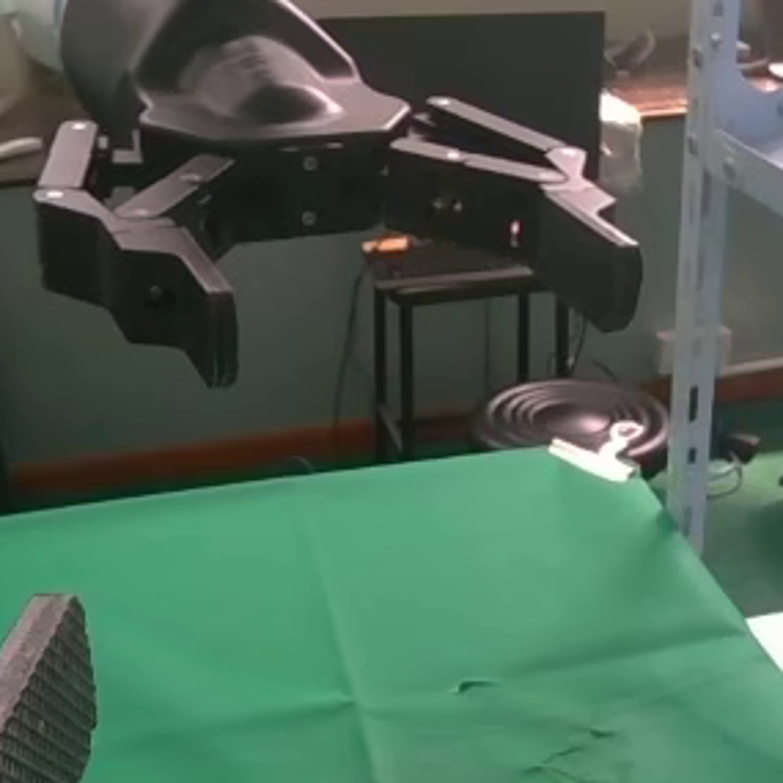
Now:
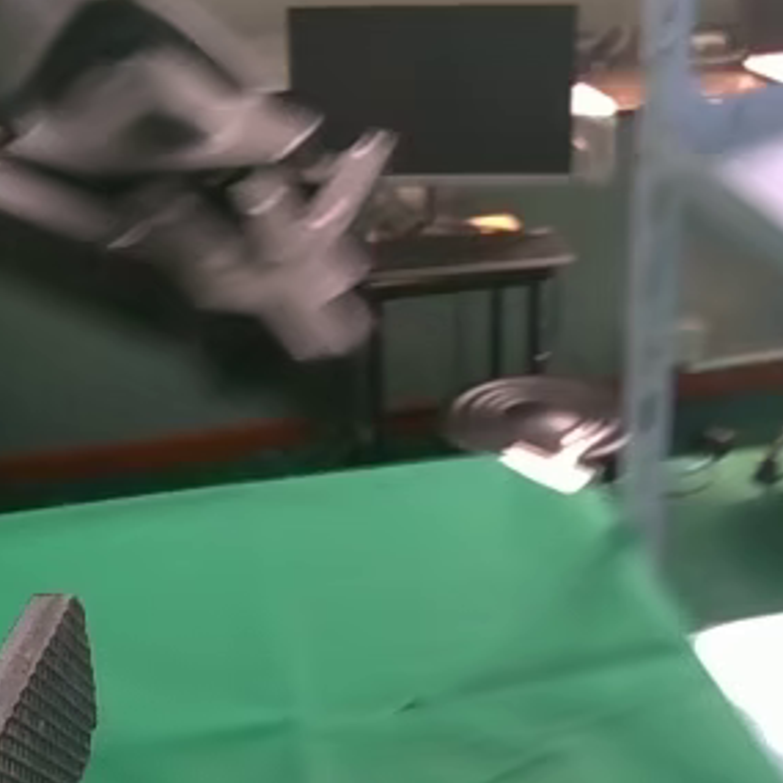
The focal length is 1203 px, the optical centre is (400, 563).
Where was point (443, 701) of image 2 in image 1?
[498, 682]
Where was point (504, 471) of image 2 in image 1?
[552, 460]
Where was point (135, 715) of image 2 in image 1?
[197, 697]
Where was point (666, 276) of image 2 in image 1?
[711, 266]
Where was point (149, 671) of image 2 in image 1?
[208, 655]
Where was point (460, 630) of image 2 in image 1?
[511, 615]
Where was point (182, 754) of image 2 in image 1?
[245, 733]
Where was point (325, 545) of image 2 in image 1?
[375, 534]
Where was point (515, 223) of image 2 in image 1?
hidden
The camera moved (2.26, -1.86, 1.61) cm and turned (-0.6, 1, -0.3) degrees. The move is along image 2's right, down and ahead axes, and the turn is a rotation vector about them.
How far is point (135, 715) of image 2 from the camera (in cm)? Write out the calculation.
Same point in image 1: (197, 697)
Lens distortion: small
Without the rotation = (197, 697) rotated by (0.6, -1, 0.3) degrees = (175, 684)
Parallax in x = 175 − 135 = 40 px
Pixels from centre = 175 − 400 = -225 px
Depth = (focal length × move right − pixels from centre × move ahead) / parallax = (1203 × 2.26 − (-225) × 1.61) / 40 = (2718.78 − (-362.25)) / 40 = 3081.03 / 40 = 77.0 cm
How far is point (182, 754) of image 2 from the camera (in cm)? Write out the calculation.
Same point in image 1: (245, 733)
Lens distortion: small
Without the rotation = (245, 733) rotated by (0.6, -1, 0.3) degrees = (223, 720)
Parallax in x = 223 − 182 = 41 px
Pixels from centre = 223 − 400 = -177 px
Depth = (focal length × move right − pixels from centre × move ahead) / parallax = (1203 × 2.26 − (-177) × 1.61) / 41 = (2718.78 − (-284.97)) / 41 = 3003.75 / 41 = 73.3 cm
